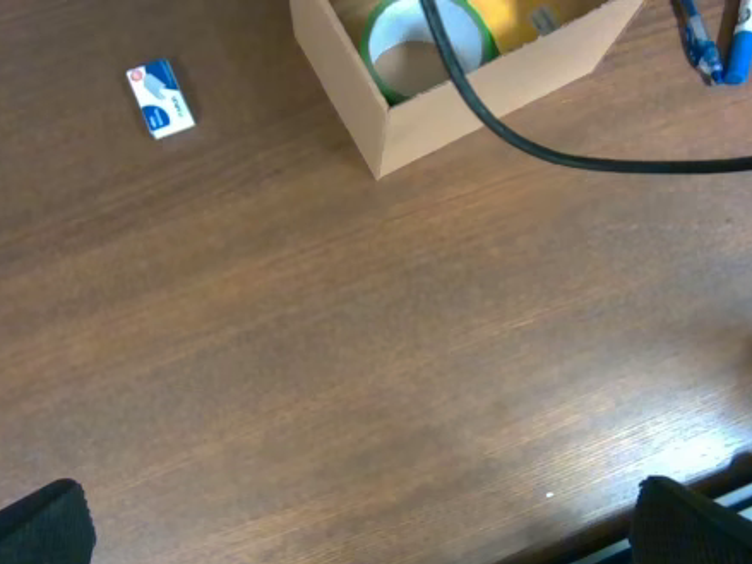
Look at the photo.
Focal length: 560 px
Which way, left or right, should a helper shove the eraser, as seen by the camera, so the gap between it and the gripper shrinks?
Answer:
right
Does nudging the eraser toward the left edge of the picture mean closing in on the tape roll sideways?
Answer:
no
